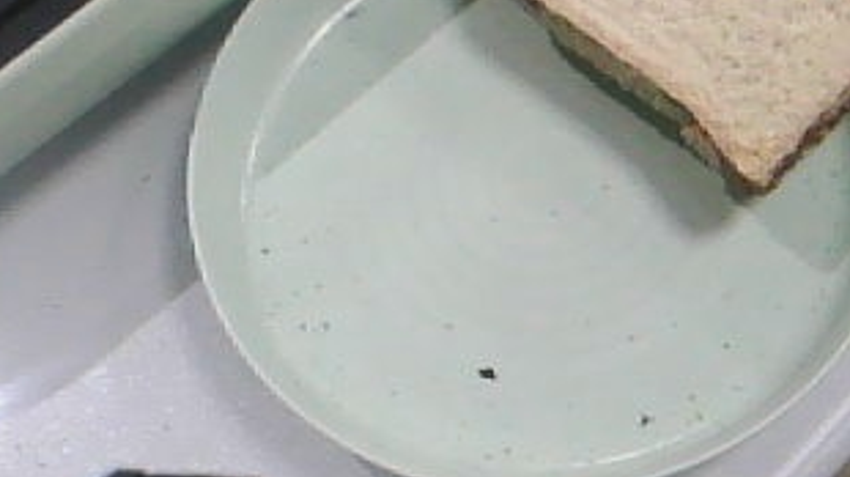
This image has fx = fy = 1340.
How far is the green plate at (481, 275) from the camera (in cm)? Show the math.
Physical size: about 17.6 cm
Opposite edges: (210, 85), (825, 361)
Apparent size = sqrt((825 - 210)^2 + (361 - 85)^2) = 674 px
Depth = focal length * physical size / apparent size = 1340 * 17.6 / 674 = 35.0 cm
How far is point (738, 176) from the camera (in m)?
0.33
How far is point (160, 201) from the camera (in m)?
0.37
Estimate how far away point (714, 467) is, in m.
0.33
